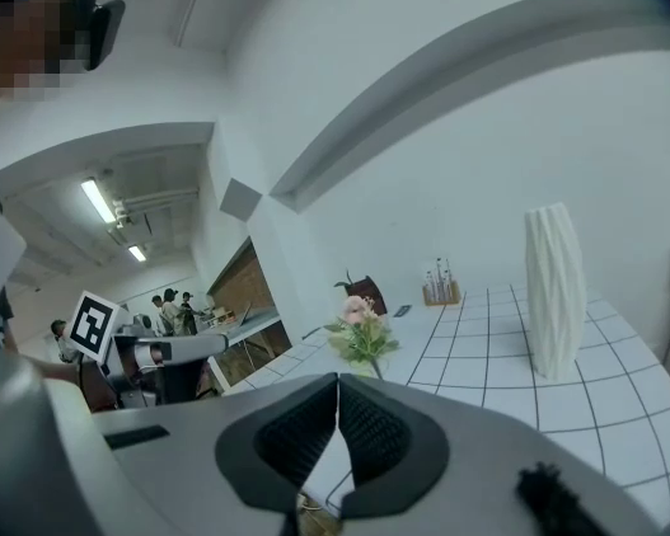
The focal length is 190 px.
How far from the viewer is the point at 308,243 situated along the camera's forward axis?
115.4cm

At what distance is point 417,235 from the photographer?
26.92 inches

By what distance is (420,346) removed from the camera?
14.17 inches

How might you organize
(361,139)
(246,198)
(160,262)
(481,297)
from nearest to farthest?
(481,297), (361,139), (246,198), (160,262)

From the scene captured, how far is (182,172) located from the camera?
235.6 centimetres

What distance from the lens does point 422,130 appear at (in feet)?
1.813

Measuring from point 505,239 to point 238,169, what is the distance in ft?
4.189

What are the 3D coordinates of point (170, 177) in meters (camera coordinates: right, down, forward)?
(-2.537, -1.433, 2.305)

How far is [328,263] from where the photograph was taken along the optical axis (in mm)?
1087

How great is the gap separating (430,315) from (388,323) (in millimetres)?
121

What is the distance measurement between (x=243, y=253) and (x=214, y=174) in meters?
1.132

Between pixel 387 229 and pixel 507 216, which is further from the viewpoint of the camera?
pixel 387 229

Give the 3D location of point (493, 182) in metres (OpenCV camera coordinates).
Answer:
(0.477, -0.265, 0.452)

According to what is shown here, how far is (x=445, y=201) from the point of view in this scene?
1.897 ft

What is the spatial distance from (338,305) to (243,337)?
0.753m

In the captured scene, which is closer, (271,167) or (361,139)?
(361,139)

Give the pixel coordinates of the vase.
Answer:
(554, 287)

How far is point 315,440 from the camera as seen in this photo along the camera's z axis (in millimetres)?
78
